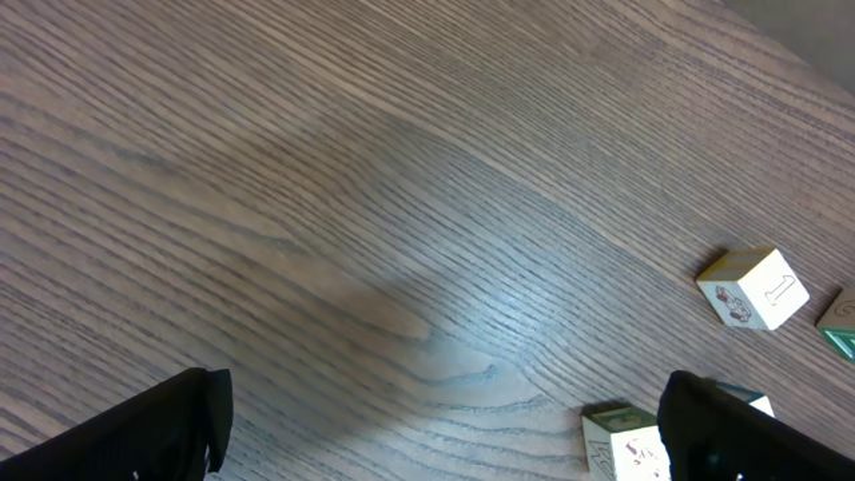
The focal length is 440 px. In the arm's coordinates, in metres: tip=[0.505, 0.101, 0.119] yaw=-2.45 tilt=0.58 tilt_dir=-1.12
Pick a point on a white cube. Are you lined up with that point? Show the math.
White cube: at (750, 285)
Where the gripper would land: (390, 335)
Gap right in the image ≈ 0.175 m
Gap up in the image ≈ 0.026 m
Image right, in the arm's axes = (cos(yaw), sin(yaw)) = (cos(-2.45), sin(-2.45)) = (-0.770, -0.638)
Image up, in the arm's axes = (-sin(yaw), cos(yaw)) = (0.638, -0.770)
Move = gap right * image right + gap up * image up = 0.175 * (-0.770, -0.638) + 0.026 * (0.638, -0.770) = (-0.118, -0.132) m
Target = tip + move = (0.505, 0.101) + (-0.118, -0.132) = (0.387, -0.031) m
Distance to move = sqrt((-0.118)^2 + (-0.132)^2) = 0.177 m
Lined up (within 0.02 m)? 0.177 >= 0.02, so no
